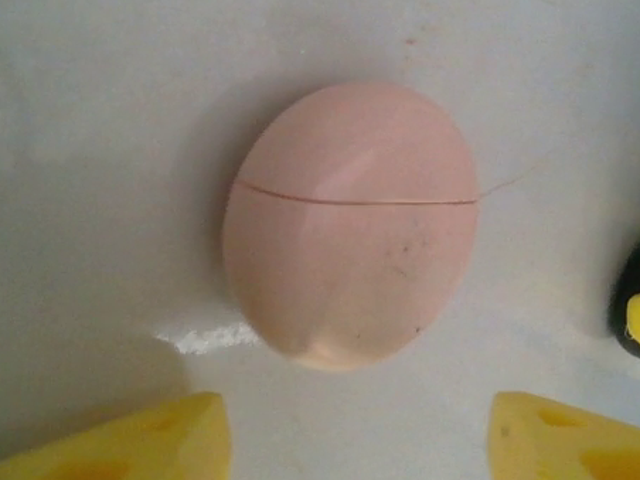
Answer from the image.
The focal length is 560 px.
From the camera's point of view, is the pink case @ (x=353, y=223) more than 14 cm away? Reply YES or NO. NO.
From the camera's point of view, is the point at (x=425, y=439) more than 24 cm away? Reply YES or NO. NO.
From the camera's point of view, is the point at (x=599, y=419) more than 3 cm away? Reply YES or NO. YES.
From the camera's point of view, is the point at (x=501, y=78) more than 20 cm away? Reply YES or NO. NO.
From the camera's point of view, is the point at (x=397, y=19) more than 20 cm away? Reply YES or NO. NO.
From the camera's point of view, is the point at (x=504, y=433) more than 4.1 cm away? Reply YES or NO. YES.
